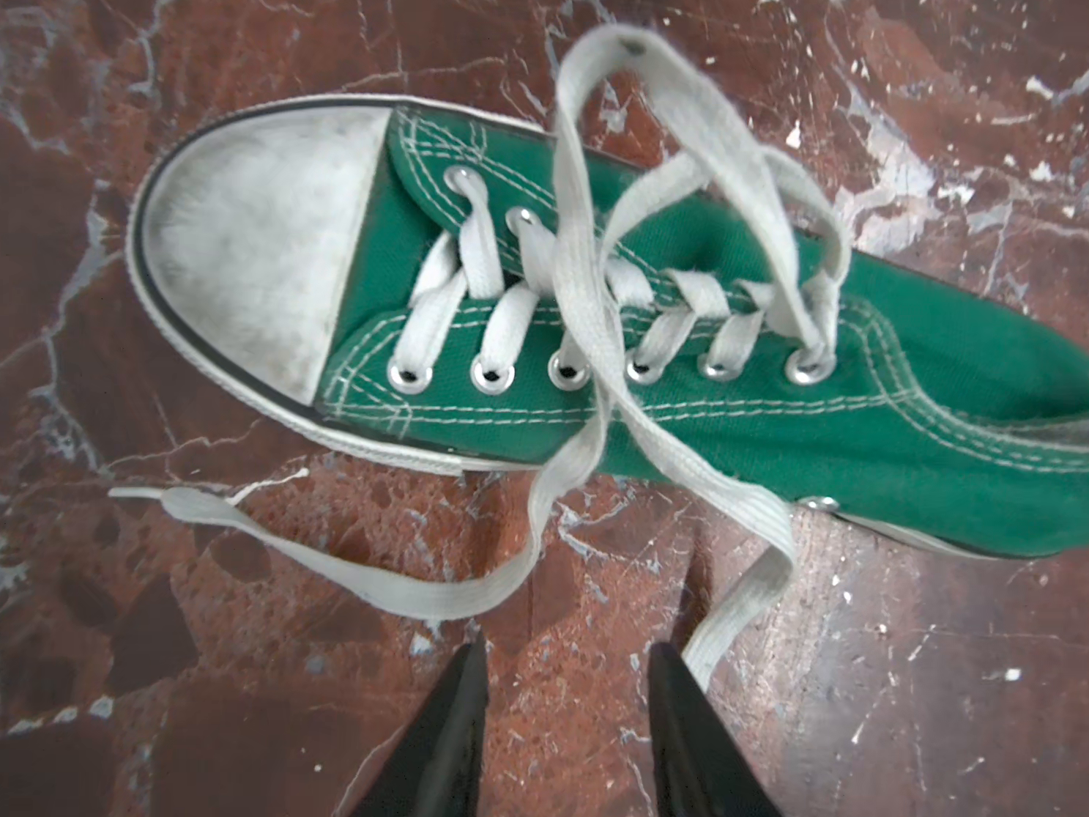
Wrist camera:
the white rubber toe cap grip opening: 0.048 m
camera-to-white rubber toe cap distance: 0.109 m
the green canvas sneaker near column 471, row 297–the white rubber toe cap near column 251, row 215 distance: 0.051 m
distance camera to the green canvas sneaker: 0.112 m
